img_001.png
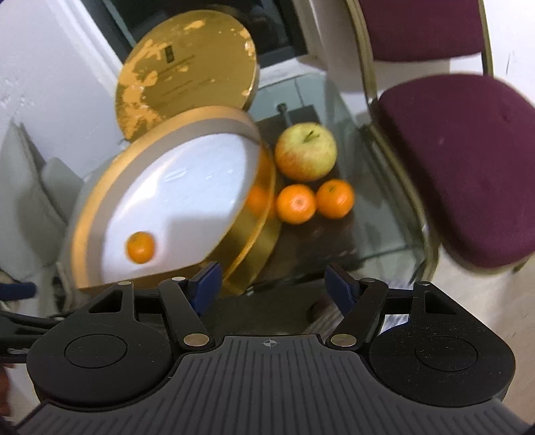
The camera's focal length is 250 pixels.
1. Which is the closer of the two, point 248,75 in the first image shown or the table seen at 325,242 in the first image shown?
table seen at 325,242 in the first image shown
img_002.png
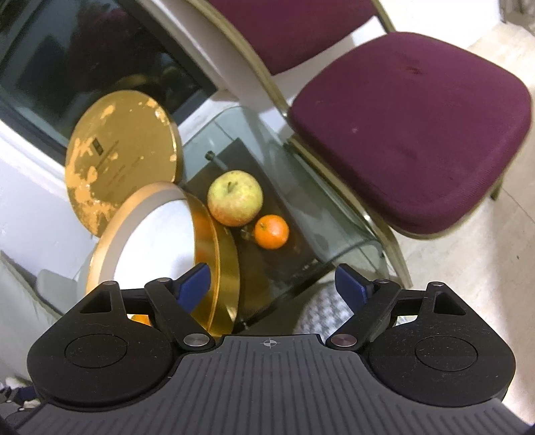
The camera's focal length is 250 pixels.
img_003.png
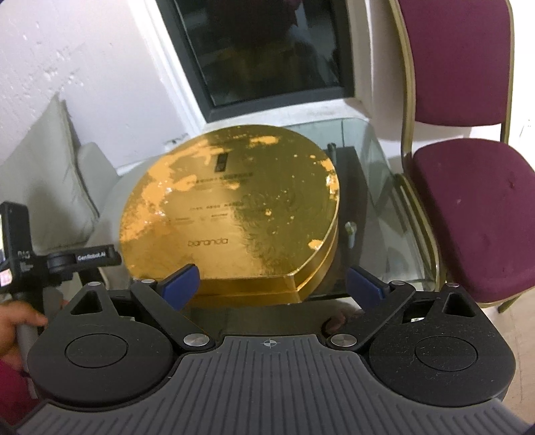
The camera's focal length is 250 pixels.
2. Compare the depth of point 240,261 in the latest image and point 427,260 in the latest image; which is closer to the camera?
point 240,261 in the latest image
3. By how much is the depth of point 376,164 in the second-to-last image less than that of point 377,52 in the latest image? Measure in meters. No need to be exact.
0.17
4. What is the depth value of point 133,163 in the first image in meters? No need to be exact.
0.45
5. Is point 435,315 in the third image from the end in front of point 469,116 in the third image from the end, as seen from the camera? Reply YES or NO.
YES
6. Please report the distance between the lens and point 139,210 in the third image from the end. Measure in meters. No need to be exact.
0.41
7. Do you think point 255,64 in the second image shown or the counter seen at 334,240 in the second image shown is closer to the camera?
counter seen at 334,240 in the second image shown
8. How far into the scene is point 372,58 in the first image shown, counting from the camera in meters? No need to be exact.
0.39
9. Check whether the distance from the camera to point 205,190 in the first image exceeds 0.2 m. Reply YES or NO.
YES
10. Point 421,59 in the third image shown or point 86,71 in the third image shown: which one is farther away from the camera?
point 86,71 in the third image shown
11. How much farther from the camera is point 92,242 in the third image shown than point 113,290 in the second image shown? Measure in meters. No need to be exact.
0.47
